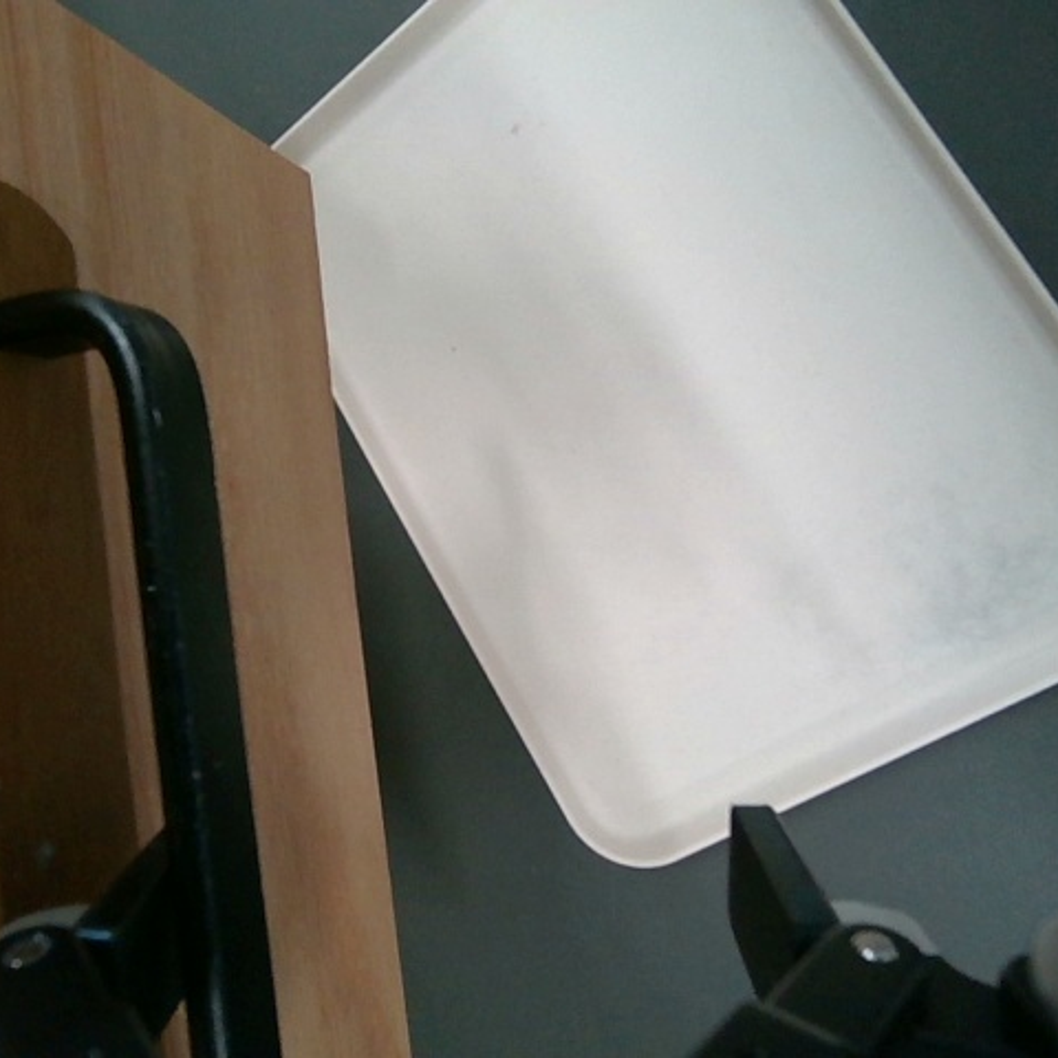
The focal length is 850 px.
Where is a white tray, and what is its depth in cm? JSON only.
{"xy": [770, 486], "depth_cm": 35.0}
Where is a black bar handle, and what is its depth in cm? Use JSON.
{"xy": [212, 843], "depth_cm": 12.4}
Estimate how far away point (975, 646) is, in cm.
32.7
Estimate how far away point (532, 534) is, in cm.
38.6
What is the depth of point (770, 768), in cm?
35.5
